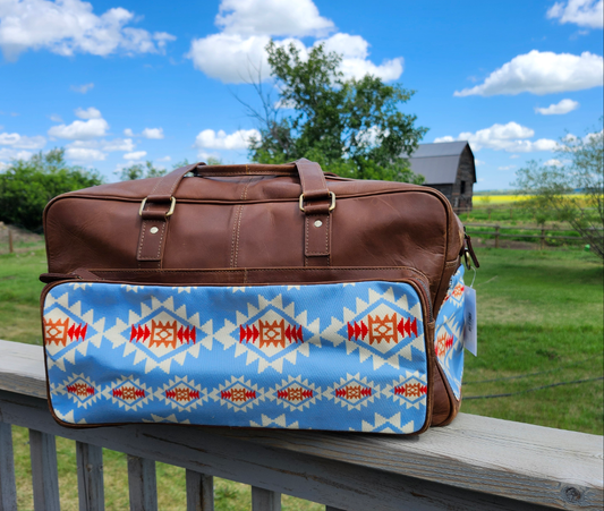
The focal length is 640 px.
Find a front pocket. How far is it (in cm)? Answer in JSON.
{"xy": [240, 356], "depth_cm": 73.8}
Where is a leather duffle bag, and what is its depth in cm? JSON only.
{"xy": [255, 303], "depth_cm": 73.8}
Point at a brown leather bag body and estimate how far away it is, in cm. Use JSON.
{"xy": [243, 255], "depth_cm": 77.5}
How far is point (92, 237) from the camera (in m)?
0.823
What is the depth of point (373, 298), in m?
0.727
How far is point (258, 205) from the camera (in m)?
0.802
